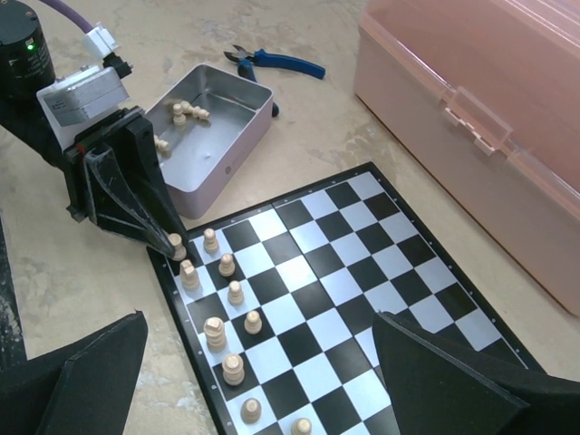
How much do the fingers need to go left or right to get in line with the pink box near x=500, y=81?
Right: 22.4 cm
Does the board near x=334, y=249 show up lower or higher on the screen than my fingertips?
Higher
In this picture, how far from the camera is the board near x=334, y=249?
41.3 cm
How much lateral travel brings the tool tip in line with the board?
Right: 7.7 cm
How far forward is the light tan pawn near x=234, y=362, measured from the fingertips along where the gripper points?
6.8 cm
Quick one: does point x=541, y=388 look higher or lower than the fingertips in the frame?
Lower
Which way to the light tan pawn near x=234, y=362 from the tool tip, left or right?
Left
